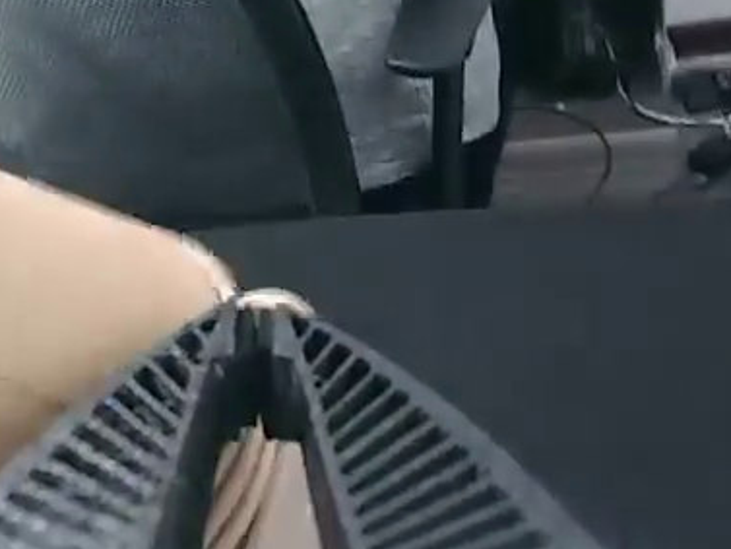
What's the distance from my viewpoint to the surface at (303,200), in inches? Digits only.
27.4
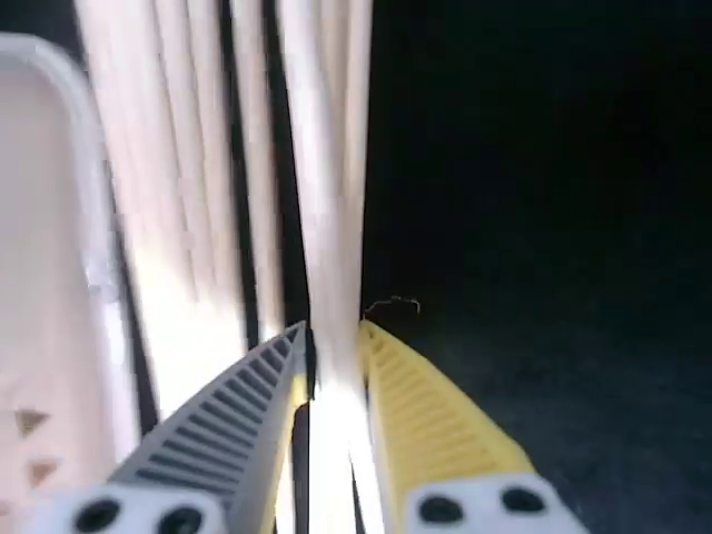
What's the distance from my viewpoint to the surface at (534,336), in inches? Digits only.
4.8
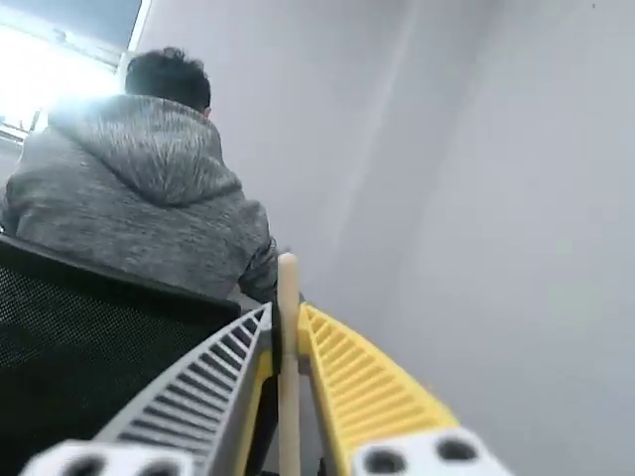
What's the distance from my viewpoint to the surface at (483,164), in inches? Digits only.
45.1
